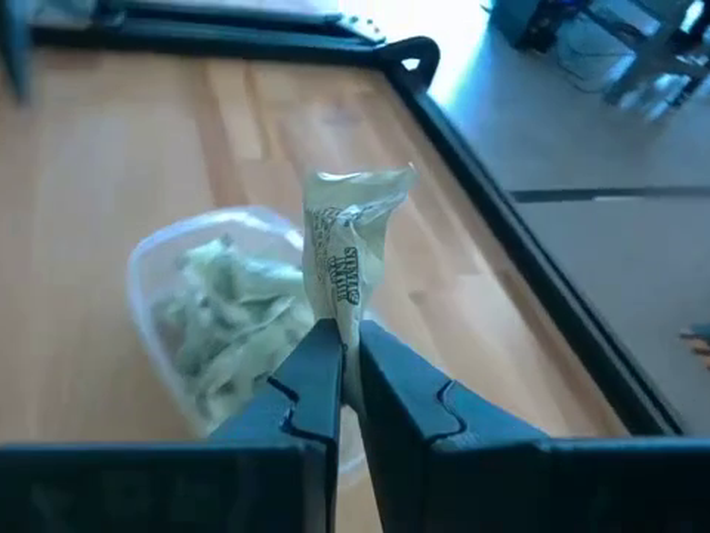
Between the surface at 624,242 and the surface at 80,43, the nearer to the camera turns out to be the surface at 80,43.
From where the picture was taken, the surface at 463,102 is about two hundred thirty-seven centimetres away.
The surface at 80,43 and the surface at 463,102 sit about two hundred twenty centimetres from each other.
